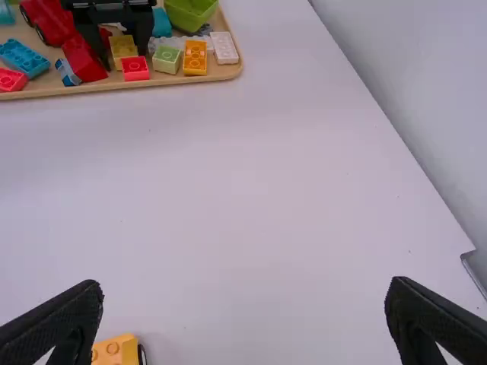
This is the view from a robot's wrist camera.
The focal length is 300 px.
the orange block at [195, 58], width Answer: Around 3.3 centimetres across.
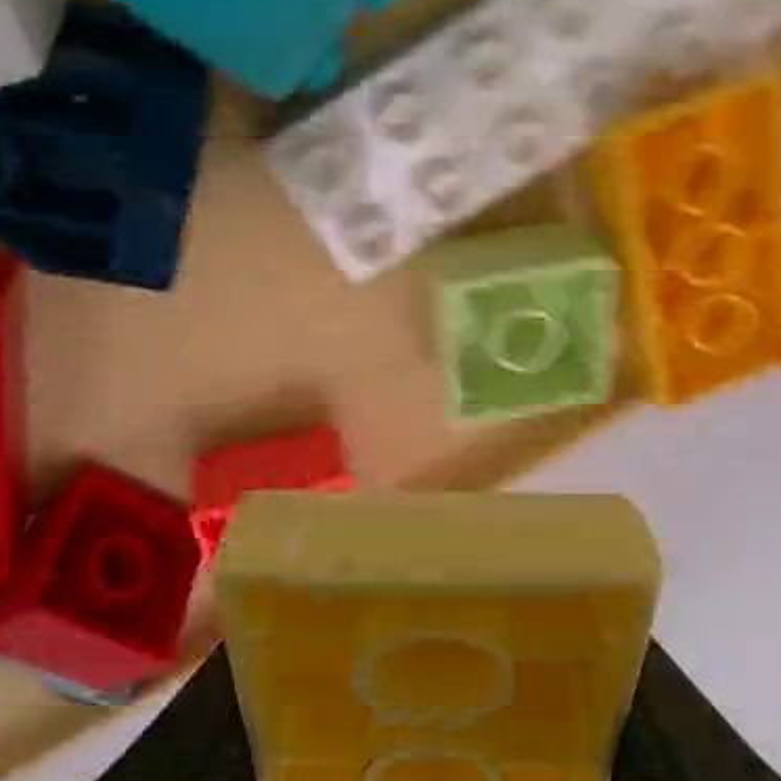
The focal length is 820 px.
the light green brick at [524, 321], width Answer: Around 3.5 centimetres across.
